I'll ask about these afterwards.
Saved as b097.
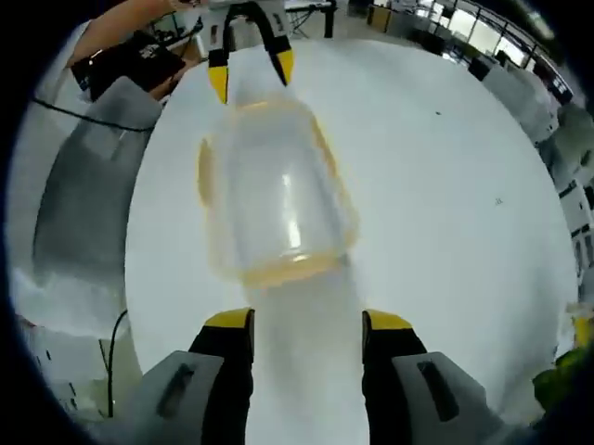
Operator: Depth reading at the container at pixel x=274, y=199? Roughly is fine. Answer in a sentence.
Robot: It's about 22 cm away.
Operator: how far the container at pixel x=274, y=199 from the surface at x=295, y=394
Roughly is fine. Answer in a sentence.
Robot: It's about 22 cm.
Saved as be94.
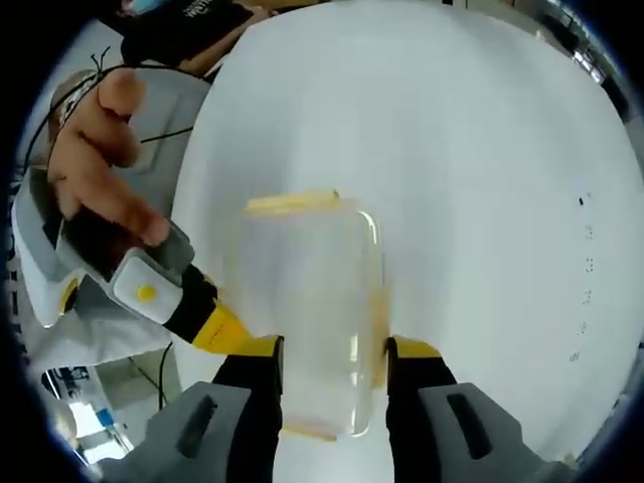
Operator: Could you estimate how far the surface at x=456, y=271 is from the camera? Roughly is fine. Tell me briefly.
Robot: Roughly 17 cm.
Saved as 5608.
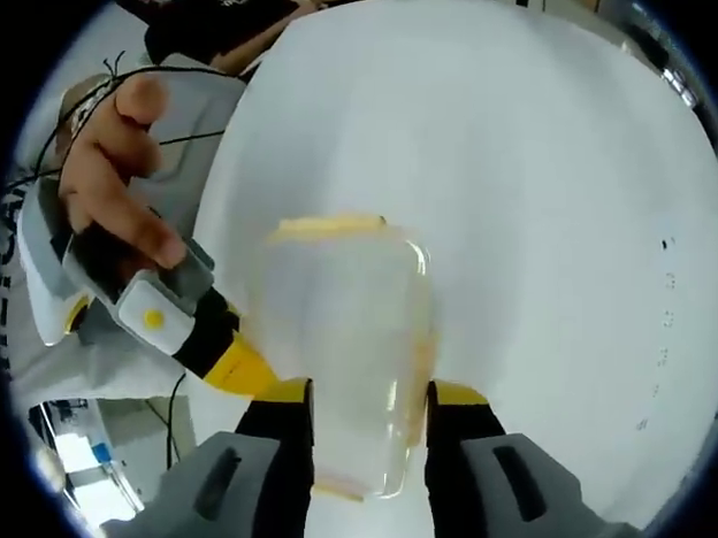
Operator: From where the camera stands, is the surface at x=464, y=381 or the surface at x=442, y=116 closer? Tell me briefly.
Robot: The surface at x=464, y=381, I think.
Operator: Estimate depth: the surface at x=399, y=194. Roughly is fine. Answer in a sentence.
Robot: The depth is 20 cm.
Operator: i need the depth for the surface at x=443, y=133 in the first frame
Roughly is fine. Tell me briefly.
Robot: Estimated at 26 cm.
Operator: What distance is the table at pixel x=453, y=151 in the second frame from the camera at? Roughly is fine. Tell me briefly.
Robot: About 18 cm.
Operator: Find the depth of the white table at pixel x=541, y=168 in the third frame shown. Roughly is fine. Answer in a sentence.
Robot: That's 16 cm.
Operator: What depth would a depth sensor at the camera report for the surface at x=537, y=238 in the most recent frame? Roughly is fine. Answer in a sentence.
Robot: I'd say 16 cm.
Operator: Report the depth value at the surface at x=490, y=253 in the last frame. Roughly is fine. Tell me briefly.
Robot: Maybe 17 cm.
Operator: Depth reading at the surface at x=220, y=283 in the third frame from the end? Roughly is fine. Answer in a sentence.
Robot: That's 19 cm.
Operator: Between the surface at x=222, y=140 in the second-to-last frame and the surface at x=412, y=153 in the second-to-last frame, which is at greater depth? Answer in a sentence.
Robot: It would be the surface at x=222, y=140 in the second-to-last frame.
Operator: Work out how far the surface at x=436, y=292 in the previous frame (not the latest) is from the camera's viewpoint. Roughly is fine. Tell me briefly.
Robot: Approximately 17 cm.
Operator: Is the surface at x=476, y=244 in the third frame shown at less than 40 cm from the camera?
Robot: Yes.
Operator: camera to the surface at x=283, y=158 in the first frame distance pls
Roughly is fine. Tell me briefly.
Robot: Roughly 24 cm from the viewpoint.
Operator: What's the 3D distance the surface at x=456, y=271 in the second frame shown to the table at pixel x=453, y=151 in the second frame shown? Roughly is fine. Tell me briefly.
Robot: Roughly 12 cm.
